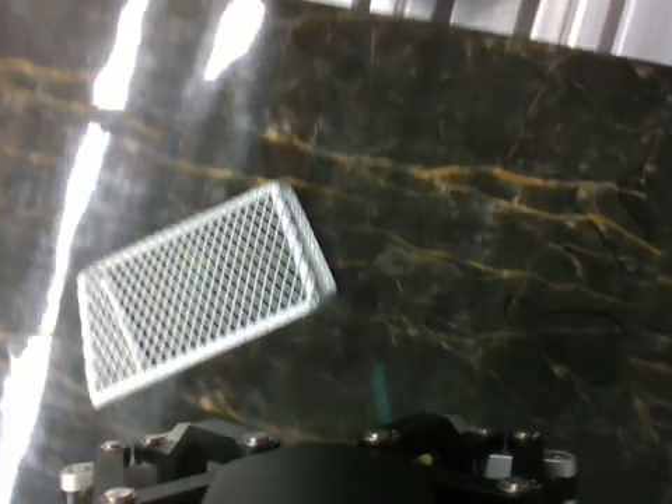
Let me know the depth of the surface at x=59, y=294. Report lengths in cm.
32.2

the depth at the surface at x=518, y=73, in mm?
307

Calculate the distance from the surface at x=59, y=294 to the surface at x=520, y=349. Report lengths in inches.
9.1

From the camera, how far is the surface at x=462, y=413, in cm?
30.3

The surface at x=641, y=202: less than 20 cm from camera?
Nope

